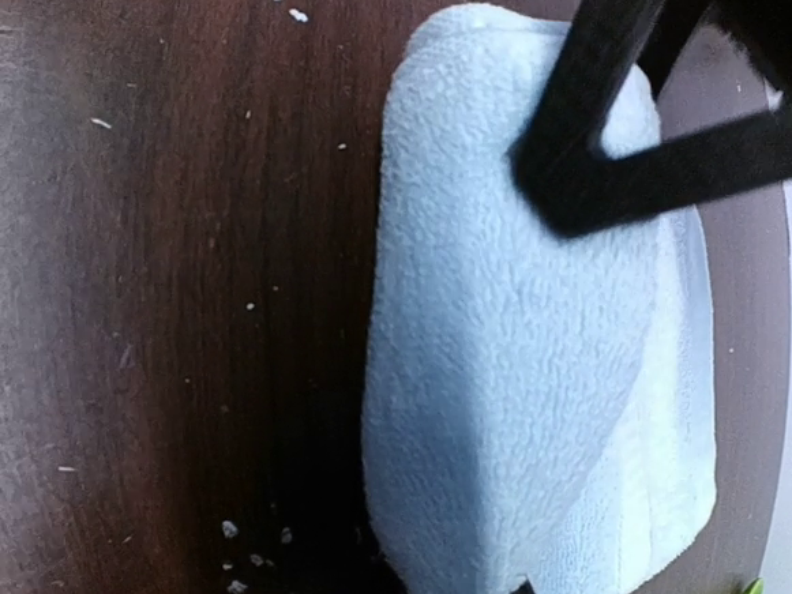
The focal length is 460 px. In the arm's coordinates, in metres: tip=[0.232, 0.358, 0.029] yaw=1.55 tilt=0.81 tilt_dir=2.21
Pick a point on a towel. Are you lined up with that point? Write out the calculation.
Towel: at (540, 399)
Going straight down, the gripper lands at: (400, 522)
Offset right in the picture: about -0.005 m (measured parallel to the ground, though from here the point appears right of the landing spot)
Offset up in the picture: about 0.038 m
Picture right, in the arm's axes = (cos(yaw), sin(yaw)) = (cos(1.55), sin(1.55)) = (0.021, 1.000)
Picture up, in the arm's axes = (-sin(yaw), cos(yaw)) = (-1.000, 0.021)
Move = offset right * picture right + offset up * picture up = -0.005 * (0.021, 1.000) + 0.038 * (-1.000, 0.021) = (-0.038, -0.004) m
New position = tip + move = (0.232, 0.358) + (-0.038, -0.004) = (0.194, 0.354) m
Length of the move = sqrt((-0.038)^2 + (-0.004)^2) = 0.038 m
Lined up (within 0.02 m)? 0.038 >= 0.02, so no
